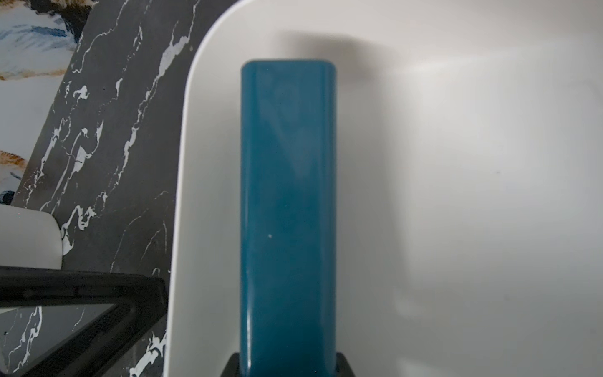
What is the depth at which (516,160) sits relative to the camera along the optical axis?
0.276 feet

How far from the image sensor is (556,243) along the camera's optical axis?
7.8 centimetres

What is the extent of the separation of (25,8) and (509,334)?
40.4cm

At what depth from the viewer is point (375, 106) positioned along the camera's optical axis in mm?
104

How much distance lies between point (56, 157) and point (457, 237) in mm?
286

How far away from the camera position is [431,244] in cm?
9.2

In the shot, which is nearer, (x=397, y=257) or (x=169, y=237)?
(x=397, y=257)

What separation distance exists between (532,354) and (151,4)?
0.808ft

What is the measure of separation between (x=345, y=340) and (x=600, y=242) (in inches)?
3.06

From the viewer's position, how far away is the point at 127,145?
18.1 centimetres

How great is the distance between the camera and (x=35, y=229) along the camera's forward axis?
196 mm

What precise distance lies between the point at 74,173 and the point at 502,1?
0.862 feet

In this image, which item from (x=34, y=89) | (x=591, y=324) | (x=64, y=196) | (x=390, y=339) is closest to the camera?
(x=591, y=324)

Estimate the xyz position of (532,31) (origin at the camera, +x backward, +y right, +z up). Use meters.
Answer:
(-0.084, 0.065, 0.041)

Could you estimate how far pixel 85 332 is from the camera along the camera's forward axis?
104mm

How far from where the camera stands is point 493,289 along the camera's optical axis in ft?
0.274

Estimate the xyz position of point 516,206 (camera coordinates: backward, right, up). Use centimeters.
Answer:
(-8.3, 6.2, -0.5)

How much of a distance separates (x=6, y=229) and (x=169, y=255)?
0.126 meters

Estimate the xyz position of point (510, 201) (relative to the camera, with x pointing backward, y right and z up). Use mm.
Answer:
(-84, 61, -4)

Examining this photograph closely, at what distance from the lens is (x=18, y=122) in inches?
11.44

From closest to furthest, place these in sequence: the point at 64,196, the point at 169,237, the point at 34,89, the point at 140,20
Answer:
the point at 169,237
the point at 140,20
the point at 64,196
the point at 34,89

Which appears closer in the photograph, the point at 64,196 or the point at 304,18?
the point at 304,18

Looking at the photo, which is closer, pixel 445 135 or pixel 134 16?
pixel 445 135
